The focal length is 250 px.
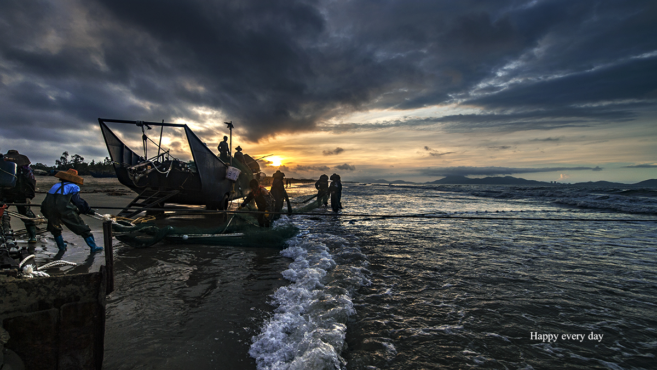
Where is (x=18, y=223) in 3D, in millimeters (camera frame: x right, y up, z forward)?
(-11253, -1393, 9188)

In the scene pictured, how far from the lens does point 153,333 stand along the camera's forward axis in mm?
2832

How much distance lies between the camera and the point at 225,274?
4.64m

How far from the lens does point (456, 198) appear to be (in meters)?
28.0

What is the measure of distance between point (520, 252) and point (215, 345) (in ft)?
23.3

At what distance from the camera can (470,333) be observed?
2.96 meters

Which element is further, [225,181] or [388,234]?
[225,181]

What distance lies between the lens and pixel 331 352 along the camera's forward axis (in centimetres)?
253

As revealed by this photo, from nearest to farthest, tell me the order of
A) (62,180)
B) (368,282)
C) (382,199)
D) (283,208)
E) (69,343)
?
(69,343)
(368,282)
(62,180)
(283,208)
(382,199)

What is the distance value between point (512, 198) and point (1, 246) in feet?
124

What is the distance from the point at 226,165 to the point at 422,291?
10043 mm

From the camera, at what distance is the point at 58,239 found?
577 centimetres

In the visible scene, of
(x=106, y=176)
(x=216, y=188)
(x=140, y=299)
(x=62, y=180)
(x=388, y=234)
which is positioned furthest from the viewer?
(x=106, y=176)

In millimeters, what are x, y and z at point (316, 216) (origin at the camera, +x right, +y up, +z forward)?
(-655, -1688, 13438)

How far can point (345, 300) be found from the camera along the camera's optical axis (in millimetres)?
3666

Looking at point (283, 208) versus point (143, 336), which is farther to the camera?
point (283, 208)

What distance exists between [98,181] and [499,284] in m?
63.1

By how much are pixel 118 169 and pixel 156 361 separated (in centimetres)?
1056

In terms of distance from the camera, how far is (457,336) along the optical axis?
9.48ft

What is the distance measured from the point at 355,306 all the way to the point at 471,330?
145 centimetres

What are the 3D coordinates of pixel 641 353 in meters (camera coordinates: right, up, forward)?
(3.25, -1.75, 2.63)

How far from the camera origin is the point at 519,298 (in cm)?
380

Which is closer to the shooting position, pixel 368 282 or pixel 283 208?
pixel 368 282
